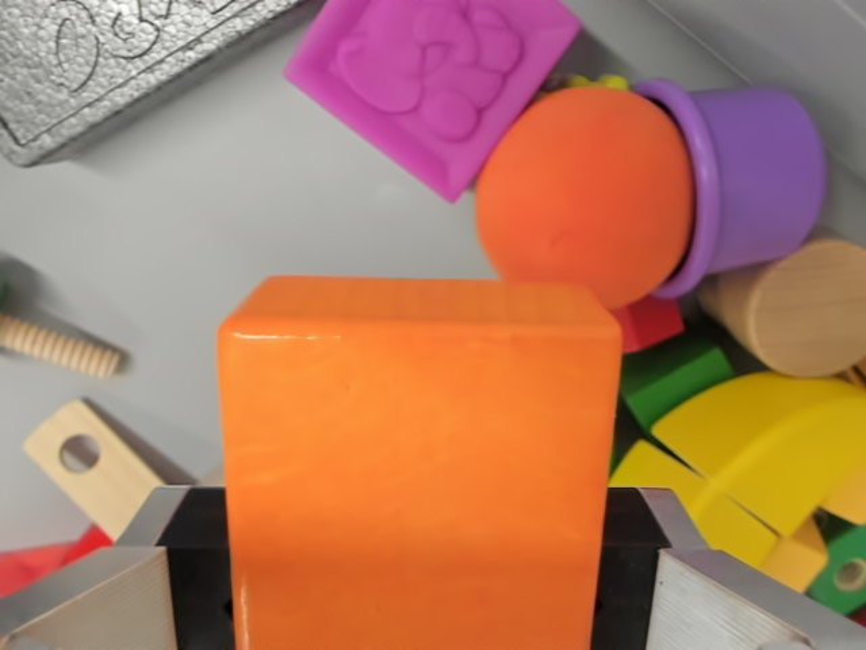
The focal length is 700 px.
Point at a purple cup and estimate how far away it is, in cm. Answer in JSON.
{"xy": [755, 149], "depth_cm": 16.4}
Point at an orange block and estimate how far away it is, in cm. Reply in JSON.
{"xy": [420, 425], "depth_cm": 7.9}
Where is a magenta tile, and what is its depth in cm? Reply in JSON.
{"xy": [430, 77], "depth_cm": 17.7}
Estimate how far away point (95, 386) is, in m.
0.255
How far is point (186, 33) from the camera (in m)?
0.198
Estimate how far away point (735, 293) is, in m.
0.203
